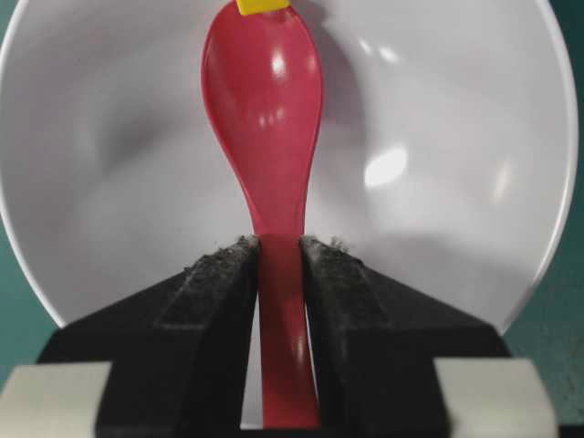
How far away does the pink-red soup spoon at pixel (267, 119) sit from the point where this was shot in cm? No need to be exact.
17cm.
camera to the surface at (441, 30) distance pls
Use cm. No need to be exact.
17cm.
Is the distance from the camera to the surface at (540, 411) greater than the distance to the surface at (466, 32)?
No.
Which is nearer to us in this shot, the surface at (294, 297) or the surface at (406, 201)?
The surface at (294, 297).
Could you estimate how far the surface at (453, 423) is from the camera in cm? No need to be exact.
7cm.
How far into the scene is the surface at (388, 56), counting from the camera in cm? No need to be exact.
19cm.
